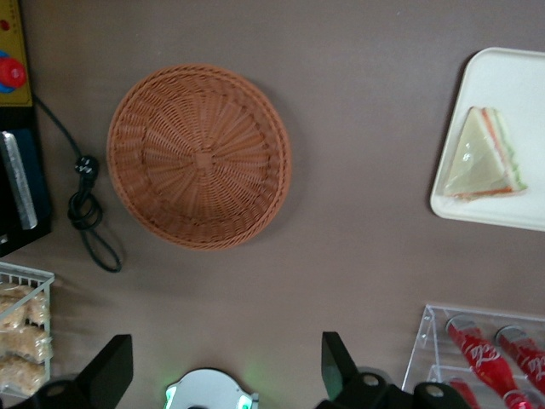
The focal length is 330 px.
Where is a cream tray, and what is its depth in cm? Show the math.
Position in the image: (512, 77)
Opposite edges: (486, 223), (504, 49)
Size in the image = sqrt((504 - 486)^2 + (223 - 49)^2) = 175 px
Real size ≈ 27.4 cm
Distance from the camera = focal length * real size / size in the image = 330 * 27.4 / 175 = 51.7 cm
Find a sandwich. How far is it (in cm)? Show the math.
Position in the image: (485, 158)
Opposite edges: (470, 109), (485, 196)
Size in the image = sqrt((485 - 470)^2 + (196 - 109)^2) = 88 px
Real size ≈ 14.5 cm
Distance from the camera = focal length * real size / size in the image = 330 * 14.5 / 88 = 54.4 cm
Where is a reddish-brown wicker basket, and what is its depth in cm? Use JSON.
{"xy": [200, 158], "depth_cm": 55.9}
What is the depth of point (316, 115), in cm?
53.7
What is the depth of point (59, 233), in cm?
63.8
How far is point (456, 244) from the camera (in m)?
0.58
